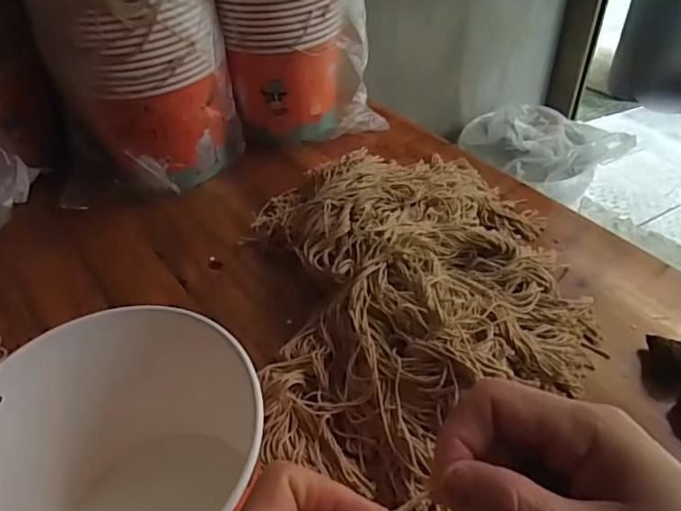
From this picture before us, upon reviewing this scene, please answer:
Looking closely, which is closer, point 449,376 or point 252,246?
point 449,376

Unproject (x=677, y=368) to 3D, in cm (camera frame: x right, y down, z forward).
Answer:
(25.3, 8.5, 42.0)

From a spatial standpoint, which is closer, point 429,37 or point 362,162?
point 362,162

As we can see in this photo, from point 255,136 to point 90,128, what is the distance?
0.21 m

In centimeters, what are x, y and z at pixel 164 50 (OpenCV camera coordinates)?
(-16.8, -19.6, 51.7)

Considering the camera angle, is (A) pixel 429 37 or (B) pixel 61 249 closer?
(B) pixel 61 249

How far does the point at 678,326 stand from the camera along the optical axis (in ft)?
1.52

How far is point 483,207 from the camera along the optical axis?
1.868 ft

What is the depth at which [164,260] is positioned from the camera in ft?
1.81

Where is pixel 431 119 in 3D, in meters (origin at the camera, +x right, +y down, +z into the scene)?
(0.205, -0.309, 1.249)

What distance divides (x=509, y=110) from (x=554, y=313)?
2.852 ft

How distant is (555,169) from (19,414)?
3.497 ft

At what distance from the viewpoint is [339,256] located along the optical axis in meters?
0.46

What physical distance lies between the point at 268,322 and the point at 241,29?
1.057 ft

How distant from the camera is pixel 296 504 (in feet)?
0.65

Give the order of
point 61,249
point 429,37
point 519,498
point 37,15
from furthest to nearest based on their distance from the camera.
point 429,37, point 61,249, point 37,15, point 519,498

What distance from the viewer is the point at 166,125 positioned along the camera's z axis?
0.57m

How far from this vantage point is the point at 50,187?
63.9 cm

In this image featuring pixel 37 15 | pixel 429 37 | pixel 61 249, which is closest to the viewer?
pixel 37 15

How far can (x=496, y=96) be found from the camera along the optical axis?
1.36 metres

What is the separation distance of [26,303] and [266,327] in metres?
0.23

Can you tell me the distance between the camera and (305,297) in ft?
1.68

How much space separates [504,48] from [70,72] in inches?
40.69
